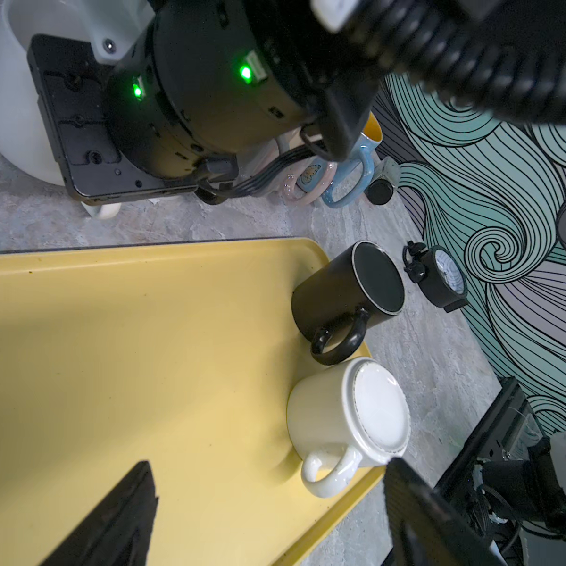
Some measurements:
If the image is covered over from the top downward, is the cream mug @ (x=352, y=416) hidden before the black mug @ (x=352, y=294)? no
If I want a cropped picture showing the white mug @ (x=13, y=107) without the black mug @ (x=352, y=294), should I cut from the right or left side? right
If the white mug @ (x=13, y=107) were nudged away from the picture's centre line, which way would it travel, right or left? left
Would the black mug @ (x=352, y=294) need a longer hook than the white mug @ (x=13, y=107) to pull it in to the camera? yes
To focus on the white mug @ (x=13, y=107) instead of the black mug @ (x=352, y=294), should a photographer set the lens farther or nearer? nearer
